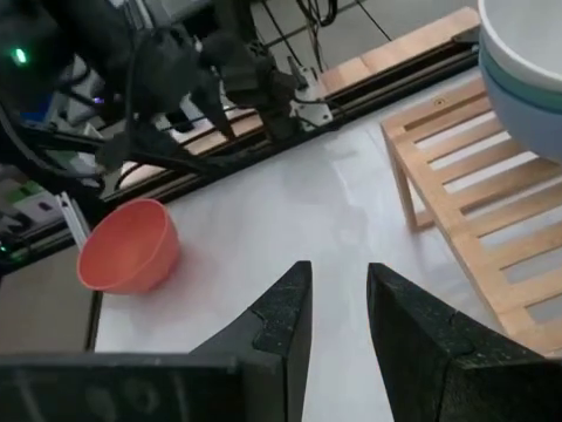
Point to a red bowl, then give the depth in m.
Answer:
(128,244), 0.629 m

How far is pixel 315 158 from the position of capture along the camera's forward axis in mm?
636

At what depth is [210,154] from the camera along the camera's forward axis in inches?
28.70

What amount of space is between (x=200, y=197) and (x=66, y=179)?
0.713 ft

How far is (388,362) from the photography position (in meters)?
0.085

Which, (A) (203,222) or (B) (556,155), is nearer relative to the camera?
(B) (556,155)

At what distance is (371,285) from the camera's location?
0.314ft

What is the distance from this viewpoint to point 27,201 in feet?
8.752

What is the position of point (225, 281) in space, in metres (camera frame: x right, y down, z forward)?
(-0.079, 0.102, 0.551)

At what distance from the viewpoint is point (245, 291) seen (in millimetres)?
528

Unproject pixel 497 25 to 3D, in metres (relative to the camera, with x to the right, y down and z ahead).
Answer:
(0.140, -0.120, 0.236)

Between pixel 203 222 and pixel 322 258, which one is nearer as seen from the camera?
pixel 322 258

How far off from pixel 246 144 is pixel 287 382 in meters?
0.670

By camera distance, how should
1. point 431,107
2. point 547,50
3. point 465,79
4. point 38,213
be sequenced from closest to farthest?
1. point 547,50
2. point 431,107
3. point 465,79
4. point 38,213

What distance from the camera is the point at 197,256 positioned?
60.4 cm

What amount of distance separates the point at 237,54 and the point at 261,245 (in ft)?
0.890

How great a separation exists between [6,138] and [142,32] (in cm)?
34.5

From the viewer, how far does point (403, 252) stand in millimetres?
470
